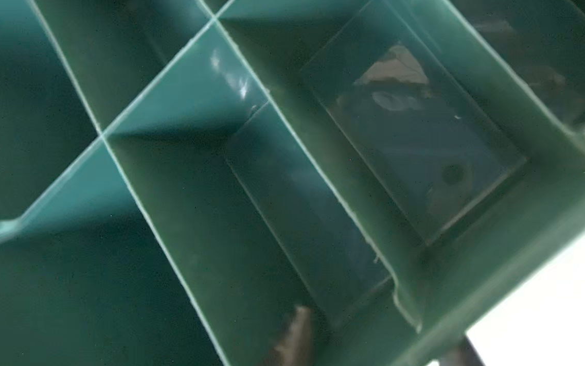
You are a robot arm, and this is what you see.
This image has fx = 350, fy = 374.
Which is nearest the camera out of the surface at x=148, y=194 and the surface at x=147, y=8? the surface at x=148, y=194
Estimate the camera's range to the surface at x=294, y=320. approx. 93 mm
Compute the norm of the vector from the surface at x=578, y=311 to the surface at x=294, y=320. approx. 127 mm
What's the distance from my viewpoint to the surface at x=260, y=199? approx. 195 mm
